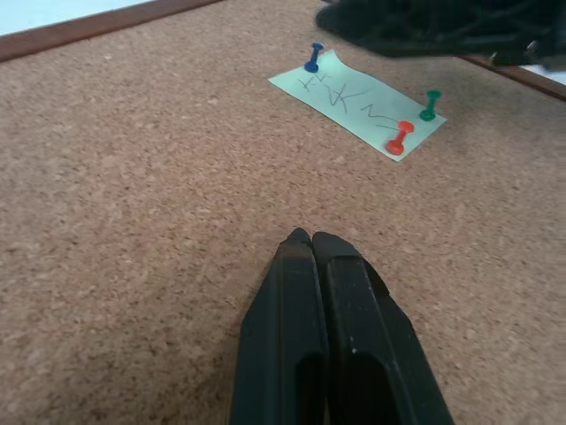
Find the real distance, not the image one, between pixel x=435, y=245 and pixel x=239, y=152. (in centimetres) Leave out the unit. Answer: 7.8
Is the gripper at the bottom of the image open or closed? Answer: The gripper appears to be closed, with its two fingers together.
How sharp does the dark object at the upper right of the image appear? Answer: It appears blurred and out of focus.
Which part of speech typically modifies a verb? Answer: An adverb
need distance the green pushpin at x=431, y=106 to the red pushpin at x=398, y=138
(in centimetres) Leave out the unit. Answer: 3.6
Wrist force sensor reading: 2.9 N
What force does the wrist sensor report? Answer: 2.9 N
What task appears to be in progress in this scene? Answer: The task appears to involve pinning a piece of paper to a cork board or removing it.
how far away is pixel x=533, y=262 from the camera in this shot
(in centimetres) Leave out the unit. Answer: 12.0
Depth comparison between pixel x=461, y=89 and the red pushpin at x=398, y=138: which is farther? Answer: pixel x=461, y=89
